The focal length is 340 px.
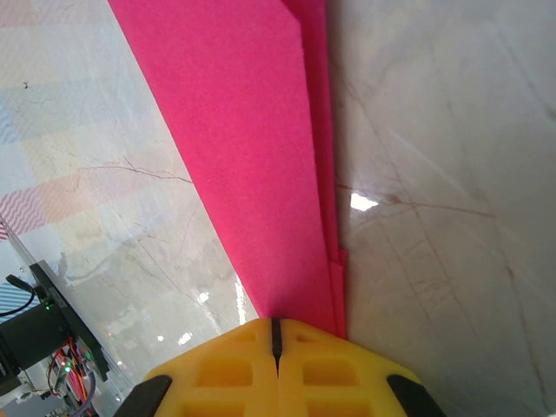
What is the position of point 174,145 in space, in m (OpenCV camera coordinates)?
(-0.028, -0.018, 0.096)

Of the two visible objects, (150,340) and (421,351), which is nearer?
(421,351)

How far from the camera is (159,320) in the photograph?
175 millimetres

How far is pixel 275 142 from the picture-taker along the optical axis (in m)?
0.065

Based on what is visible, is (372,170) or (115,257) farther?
(115,257)

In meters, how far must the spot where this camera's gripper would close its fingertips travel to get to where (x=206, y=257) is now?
0.035

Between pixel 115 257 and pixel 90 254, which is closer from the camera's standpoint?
pixel 115 257

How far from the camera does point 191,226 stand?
10.8 centimetres

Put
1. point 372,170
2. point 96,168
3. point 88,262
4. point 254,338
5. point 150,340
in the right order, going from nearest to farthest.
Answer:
point 372,170, point 254,338, point 96,168, point 150,340, point 88,262

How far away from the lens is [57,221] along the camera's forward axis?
0.841ft

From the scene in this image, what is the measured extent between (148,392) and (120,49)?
0.088 metres

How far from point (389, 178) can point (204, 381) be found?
5.2 centimetres

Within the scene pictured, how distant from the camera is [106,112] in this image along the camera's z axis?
0.118 meters

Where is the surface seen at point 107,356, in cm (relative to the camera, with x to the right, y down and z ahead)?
(-17.9, 15.8, 36.3)

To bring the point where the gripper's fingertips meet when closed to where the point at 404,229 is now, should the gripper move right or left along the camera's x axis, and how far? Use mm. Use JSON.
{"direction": "right", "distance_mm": 20}

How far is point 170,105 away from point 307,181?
0.044 metres

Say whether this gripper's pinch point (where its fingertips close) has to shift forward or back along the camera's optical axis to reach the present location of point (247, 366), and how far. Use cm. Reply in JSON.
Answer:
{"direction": "back", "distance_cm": 2.3}

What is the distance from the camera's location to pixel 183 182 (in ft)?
0.330

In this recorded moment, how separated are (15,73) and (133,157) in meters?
0.118

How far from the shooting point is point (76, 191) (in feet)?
0.610

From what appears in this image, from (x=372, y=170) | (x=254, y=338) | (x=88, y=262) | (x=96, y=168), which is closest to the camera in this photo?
(x=372, y=170)

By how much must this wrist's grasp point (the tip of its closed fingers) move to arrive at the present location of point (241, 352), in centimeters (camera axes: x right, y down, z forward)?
(-0.8, -0.5, -2.1)

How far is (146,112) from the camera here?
0.099m

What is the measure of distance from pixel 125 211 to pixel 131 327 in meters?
0.115

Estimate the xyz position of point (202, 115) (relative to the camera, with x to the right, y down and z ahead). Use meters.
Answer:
(-0.016, -0.021, 0.078)

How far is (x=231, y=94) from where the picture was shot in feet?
0.224

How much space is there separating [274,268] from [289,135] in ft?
0.113
